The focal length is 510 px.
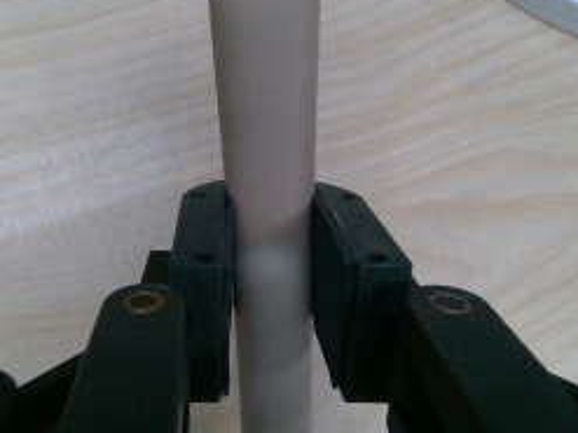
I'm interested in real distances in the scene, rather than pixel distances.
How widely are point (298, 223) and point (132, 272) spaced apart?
2.52 inches

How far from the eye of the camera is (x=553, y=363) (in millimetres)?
159

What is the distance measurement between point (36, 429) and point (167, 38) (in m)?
0.129

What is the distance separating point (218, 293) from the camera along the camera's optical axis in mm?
79

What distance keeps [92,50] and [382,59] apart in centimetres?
9.5

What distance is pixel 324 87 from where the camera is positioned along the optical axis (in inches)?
6.59

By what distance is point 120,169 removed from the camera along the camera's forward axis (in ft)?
0.482

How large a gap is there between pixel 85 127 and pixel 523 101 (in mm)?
144

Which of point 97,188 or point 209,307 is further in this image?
point 97,188

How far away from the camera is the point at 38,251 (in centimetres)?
13.6

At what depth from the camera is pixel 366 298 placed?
0.083 metres

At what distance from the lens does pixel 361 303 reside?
3.28 inches

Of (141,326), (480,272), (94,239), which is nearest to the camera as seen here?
(141,326)

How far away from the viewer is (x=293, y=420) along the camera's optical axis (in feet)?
0.363

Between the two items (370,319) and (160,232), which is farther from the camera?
(160,232)

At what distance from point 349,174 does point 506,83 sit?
0.219 ft

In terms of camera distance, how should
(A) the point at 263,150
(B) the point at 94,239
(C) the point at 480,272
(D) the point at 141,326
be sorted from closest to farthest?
1. (D) the point at 141,326
2. (A) the point at 263,150
3. (B) the point at 94,239
4. (C) the point at 480,272

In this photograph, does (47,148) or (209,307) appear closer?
(209,307)

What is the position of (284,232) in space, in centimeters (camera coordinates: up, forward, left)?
(-0.3, 9.8, 0.1)

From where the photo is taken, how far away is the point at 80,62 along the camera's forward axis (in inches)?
6.00

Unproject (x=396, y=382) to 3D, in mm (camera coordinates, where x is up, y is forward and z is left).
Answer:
(-27, 85, -17)

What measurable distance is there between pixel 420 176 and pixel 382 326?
9.0 cm

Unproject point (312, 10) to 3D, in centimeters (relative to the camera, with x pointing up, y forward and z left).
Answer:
(3.2, 8.0, -0.3)
